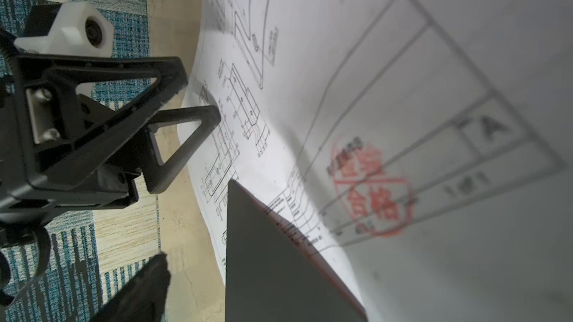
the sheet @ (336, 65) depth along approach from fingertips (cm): 3.7
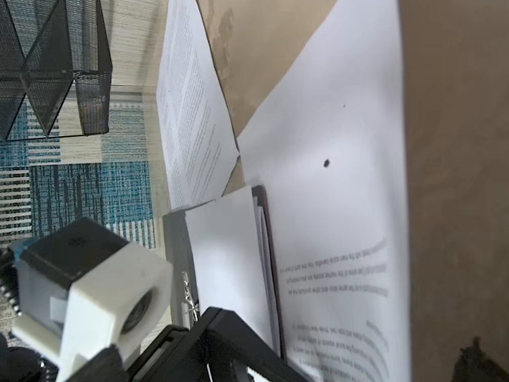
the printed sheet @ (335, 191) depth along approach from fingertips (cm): 8.3
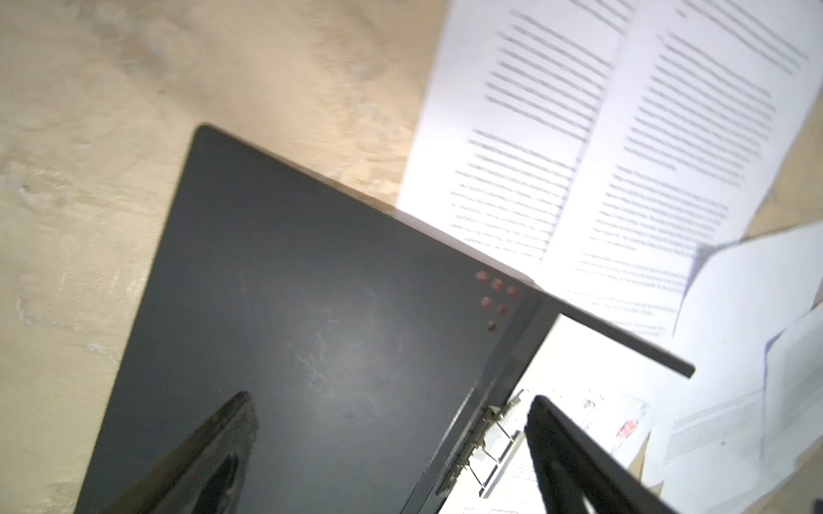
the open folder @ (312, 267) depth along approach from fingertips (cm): 10.0
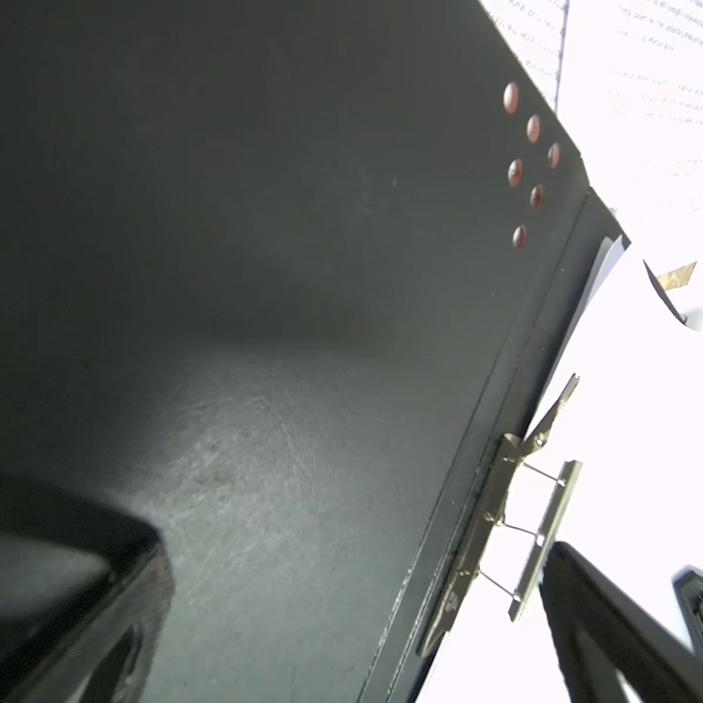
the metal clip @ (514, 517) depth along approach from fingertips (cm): 5.3
